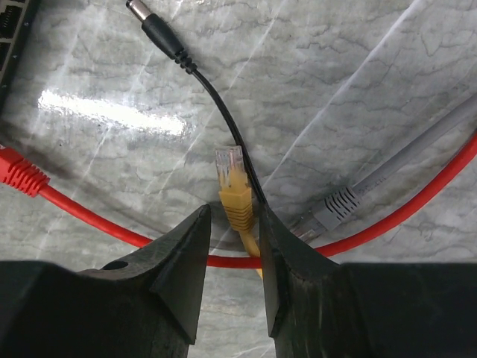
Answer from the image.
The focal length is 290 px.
I need the width of the yellow plug.
I'd put it at 1.4 cm.

Work out how far the yellow plug is from the camera's viewpoint.
The yellow plug sits about 13.3 cm away.

how far is the yellow plug at (230, 174) from the black lead at (156, 30) in real life
roughly 6.6 cm

